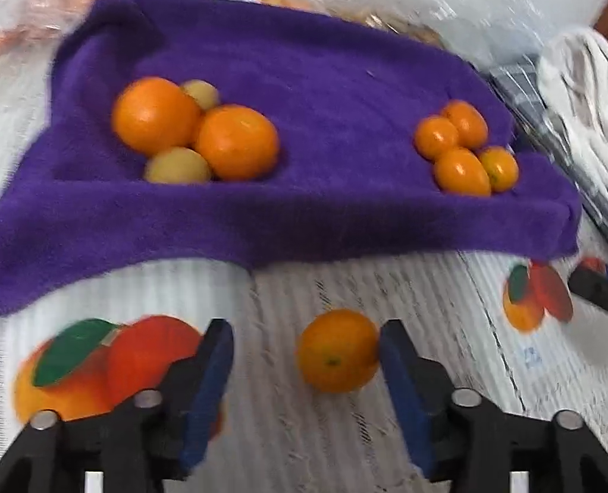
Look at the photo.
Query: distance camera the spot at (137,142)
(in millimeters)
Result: 146mm
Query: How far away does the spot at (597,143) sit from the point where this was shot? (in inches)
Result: 11.5in
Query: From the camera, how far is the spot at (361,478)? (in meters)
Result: 0.121m
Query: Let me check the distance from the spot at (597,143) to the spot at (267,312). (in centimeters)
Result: 38.7cm
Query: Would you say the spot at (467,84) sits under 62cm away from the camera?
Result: Yes
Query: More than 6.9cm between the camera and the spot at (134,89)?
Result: Yes
